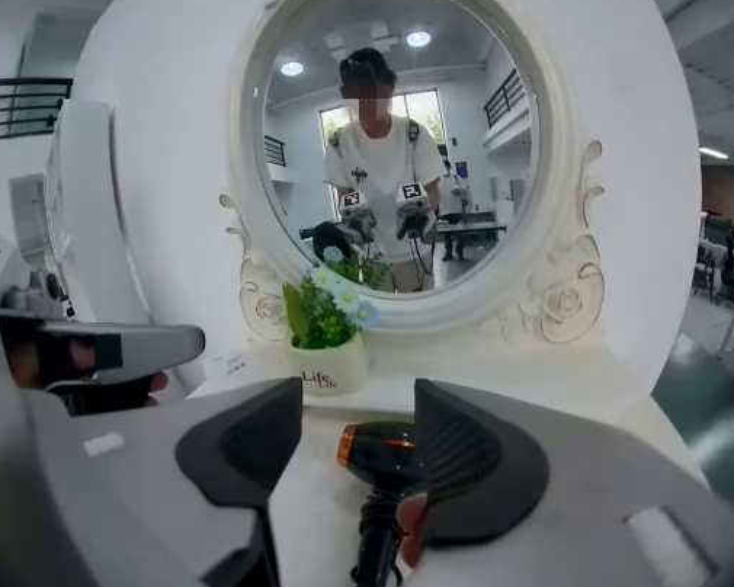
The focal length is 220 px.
Between the spot at <262, 284> and the spot at <305, 452>, the one lying at greater depth is the spot at <262, 284>.
Relative to the camera, the spot at <220, 183> sits at a depth of 13 inches.
For the spot at <204, 234> versus the spot at <307, 454>, the deeper object is the spot at <204, 234>.
The Euclidean distance from the spot at <204, 234> to the spot at <305, 452> measures 17 inches.
From the viewpoint of this photo, the spot at <278, 308> is 15 inches away.
The spot at <226, 98> is at a depth of 10 inches.
The segment joining the spot at <262, 284> and the spot at <220, 183> has a length of 8 inches.
